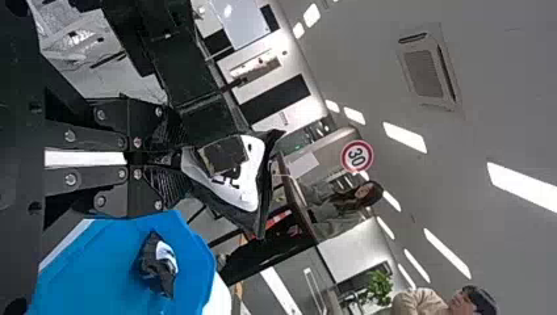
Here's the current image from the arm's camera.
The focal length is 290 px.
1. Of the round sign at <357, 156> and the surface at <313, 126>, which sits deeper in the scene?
The surface at <313, 126>
